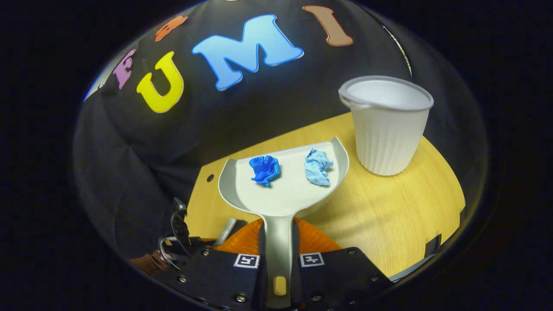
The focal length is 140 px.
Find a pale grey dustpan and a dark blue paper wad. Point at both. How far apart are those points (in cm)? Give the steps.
Pale grey dustpan: at (285, 194), depth ≈ 18.7 cm
Dark blue paper wad: at (264, 168), depth ≈ 20.4 cm
Offset across the image ≈ 4.9 cm
Depth offset = 20.4 - 18.7 = 1.7 cm
Total distance = sqrt(offset across the image^2 + depth offset^2) = sqrt(4.9^2 + 1.7^2) = 5.2 cm
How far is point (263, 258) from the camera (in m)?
0.076
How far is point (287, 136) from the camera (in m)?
0.605
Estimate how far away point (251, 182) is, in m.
0.214
